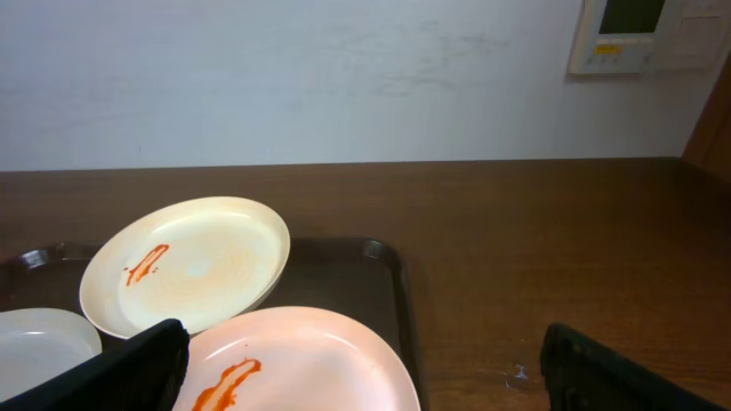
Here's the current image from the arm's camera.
The distance from the fingertips to the white plate seen at (189, 267) is 324 millimeters.
The distance separating the black tray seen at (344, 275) from the fingertips is 282 millimeters.
